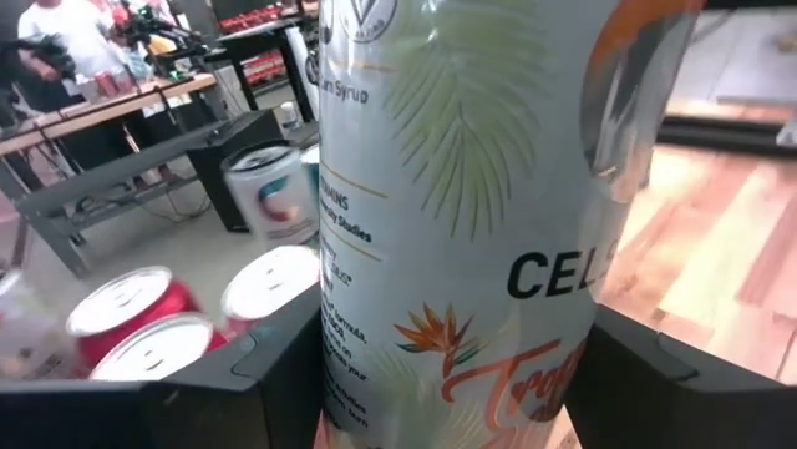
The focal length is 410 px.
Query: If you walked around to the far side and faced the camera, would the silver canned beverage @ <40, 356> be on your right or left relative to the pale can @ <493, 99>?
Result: Right
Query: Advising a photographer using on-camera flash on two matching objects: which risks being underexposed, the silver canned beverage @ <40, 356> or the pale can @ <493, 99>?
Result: The silver canned beverage
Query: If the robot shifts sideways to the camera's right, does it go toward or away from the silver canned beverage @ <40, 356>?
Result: Away from
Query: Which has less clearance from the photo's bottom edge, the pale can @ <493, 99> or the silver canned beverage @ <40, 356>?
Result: The silver canned beverage
